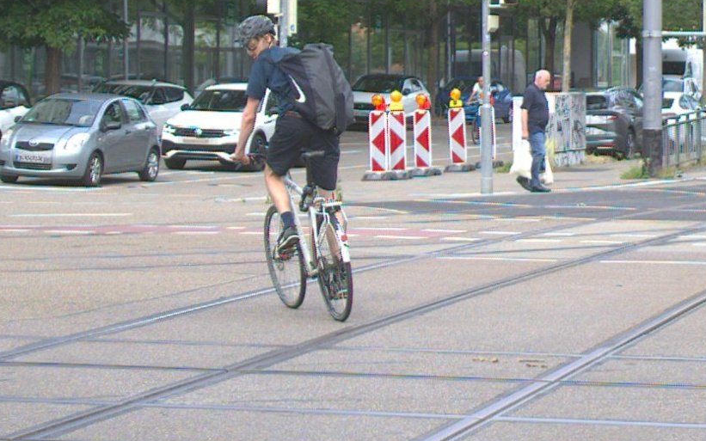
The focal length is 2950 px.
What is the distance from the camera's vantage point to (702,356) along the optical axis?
649 inches

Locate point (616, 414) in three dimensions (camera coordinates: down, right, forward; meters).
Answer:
(0.89, 1.21, 13.59)

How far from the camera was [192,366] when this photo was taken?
51.7ft

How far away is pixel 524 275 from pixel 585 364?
23.9ft

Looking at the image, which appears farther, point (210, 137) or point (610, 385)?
point (210, 137)

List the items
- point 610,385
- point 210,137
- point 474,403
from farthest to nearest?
point 210,137 → point 610,385 → point 474,403

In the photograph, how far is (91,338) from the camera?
17.6 metres

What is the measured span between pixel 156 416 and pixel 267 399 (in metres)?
0.83

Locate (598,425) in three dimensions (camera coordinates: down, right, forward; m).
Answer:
(0.91, 1.10, 13.17)

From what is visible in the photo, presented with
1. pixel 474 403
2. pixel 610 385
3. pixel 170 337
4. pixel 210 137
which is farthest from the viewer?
pixel 210 137

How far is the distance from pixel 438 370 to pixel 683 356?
170 cm

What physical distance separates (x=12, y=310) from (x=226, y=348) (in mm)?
3212

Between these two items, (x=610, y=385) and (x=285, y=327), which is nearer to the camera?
(x=610, y=385)

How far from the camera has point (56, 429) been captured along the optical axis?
12.9 metres

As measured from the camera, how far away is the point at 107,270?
23.4 metres

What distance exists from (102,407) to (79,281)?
8721mm

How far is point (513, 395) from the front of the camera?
14.4 m

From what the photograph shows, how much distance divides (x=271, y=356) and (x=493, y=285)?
567cm

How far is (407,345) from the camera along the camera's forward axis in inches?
672

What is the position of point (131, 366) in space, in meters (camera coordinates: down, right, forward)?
(0.77, -1.18, 15.76)

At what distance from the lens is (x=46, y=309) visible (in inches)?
774

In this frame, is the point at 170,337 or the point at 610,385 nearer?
the point at 610,385

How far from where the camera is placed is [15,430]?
12.9 meters
